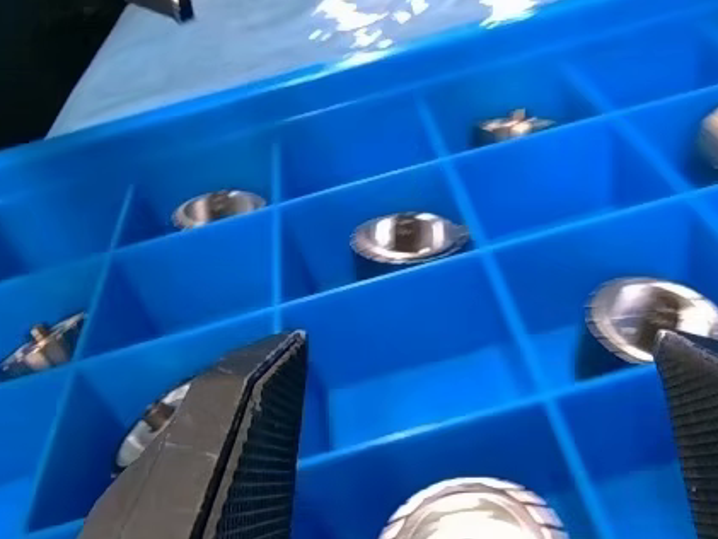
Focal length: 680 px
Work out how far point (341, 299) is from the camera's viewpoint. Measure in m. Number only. 0.172
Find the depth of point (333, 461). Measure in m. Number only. 0.138
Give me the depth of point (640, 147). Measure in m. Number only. 0.187
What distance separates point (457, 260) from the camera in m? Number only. 0.168
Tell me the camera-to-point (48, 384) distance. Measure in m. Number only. 0.170
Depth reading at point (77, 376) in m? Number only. 0.169
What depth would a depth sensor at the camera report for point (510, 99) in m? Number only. 0.232
